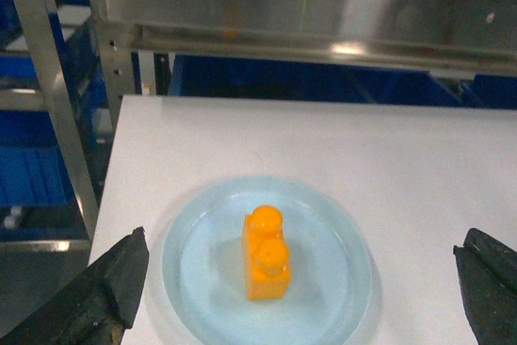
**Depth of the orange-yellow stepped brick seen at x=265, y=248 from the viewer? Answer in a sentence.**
In camera coordinates, the orange-yellow stepped brick seen at x=265, y=248 has a depth of 0.287m.

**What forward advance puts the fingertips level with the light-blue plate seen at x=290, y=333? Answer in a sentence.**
Looking down the gripper's axis, the fingertips are behind the light-blue plate seen at x=290, y=333 by 0.117m.

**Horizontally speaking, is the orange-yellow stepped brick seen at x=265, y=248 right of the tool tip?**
no

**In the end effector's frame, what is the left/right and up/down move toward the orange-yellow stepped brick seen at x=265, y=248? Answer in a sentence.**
The sideways and vertical offset from the gripper's axis to the orange-yellow stepped brick seen at x=265, y=248 is 0.010m left and 0.130m down.

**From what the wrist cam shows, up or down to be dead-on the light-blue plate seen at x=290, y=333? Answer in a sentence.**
To point straight at the light-blue plate seen at x=290, y=333, the robot's hand shifts in its camera picture down.

